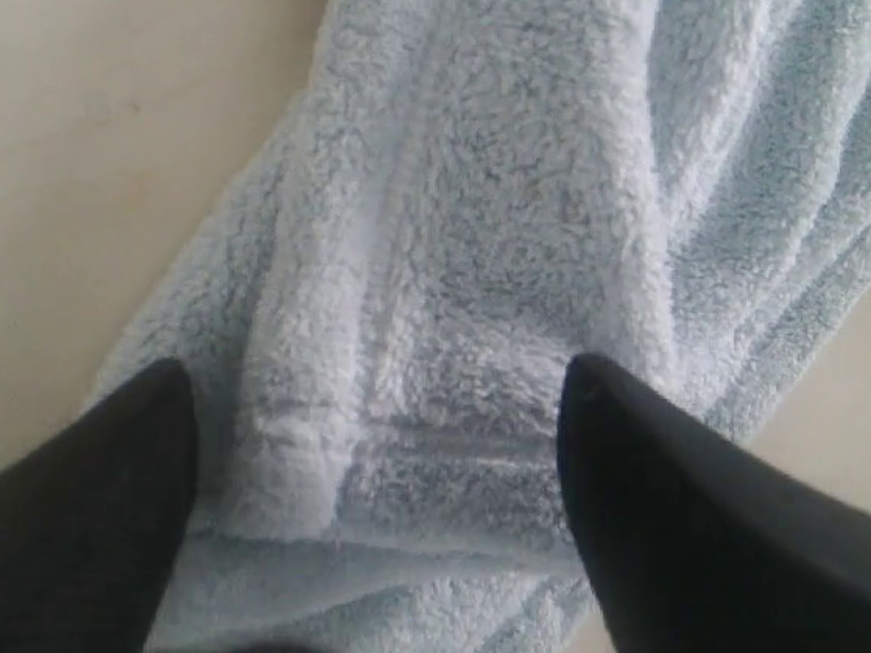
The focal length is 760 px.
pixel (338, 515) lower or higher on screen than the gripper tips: Lower
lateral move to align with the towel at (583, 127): Right 3.4 cm
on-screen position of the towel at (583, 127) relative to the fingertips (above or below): Above
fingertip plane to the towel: 3.0 cm
